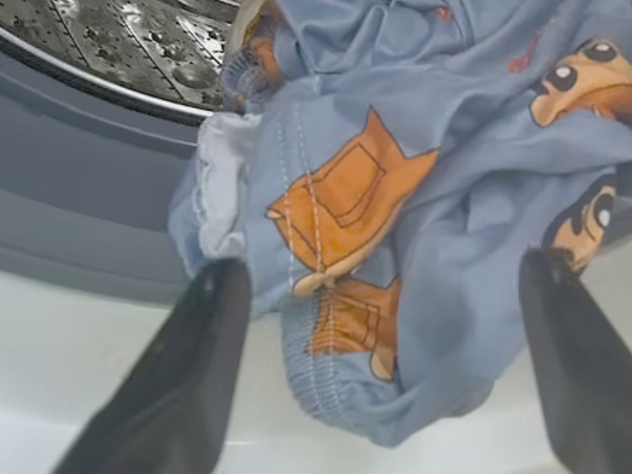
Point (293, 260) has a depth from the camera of 158 mm.
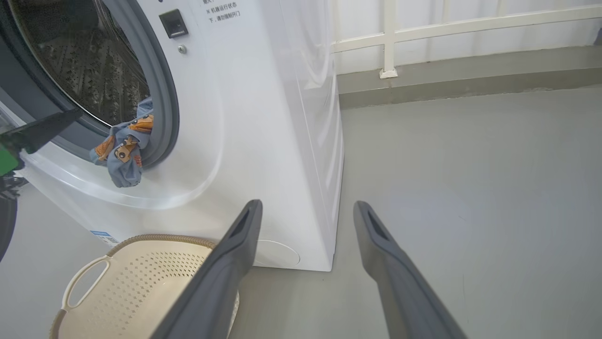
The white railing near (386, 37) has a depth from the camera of 845 mm.
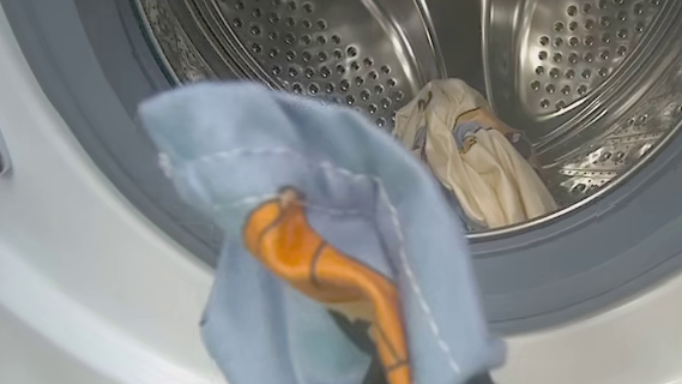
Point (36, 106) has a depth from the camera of 254 mm.
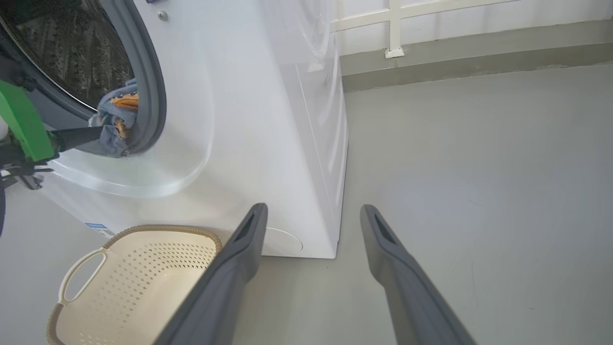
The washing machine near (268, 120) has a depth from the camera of 239 mm.
